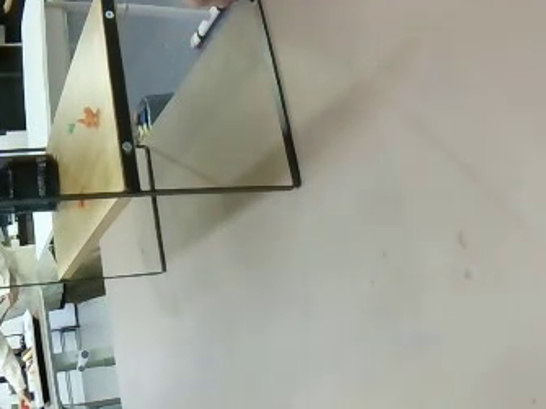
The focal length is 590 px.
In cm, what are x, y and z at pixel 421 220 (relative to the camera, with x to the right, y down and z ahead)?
(10.1, 0.9, 39.3)

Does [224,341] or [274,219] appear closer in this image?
[274,219]

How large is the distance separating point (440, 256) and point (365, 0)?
0.650 feet

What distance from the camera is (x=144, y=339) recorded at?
976mm

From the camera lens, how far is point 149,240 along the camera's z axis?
36.14 inches

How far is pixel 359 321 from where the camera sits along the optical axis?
0.454 meters

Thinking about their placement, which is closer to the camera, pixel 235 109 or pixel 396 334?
pixel 396 334

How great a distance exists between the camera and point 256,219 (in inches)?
23.55

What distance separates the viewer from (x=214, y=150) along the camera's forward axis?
678 mm

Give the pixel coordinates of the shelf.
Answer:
[80,106]

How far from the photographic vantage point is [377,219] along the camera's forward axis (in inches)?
17.06

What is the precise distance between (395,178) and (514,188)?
107mm

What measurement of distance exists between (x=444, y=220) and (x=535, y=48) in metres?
0.128

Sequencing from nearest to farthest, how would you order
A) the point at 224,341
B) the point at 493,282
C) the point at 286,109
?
the point at 493,282 < the point at 286,109 < the point at 224,341

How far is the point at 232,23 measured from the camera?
61.9 cm

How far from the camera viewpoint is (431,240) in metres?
0.385

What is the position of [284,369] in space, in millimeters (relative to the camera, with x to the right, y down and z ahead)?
(13, 161, 560)

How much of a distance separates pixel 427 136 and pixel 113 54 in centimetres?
26.5
